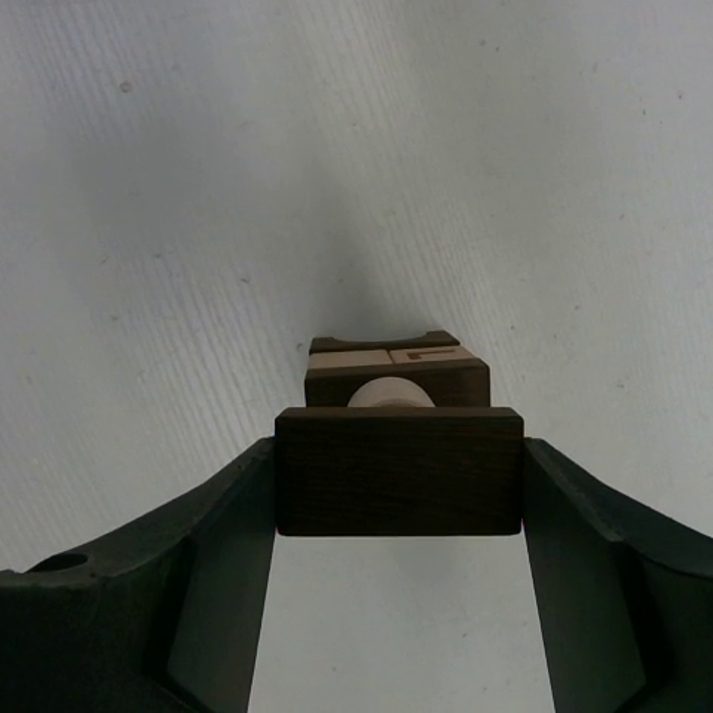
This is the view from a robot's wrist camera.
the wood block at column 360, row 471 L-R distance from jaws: Left: 1 centimetre.
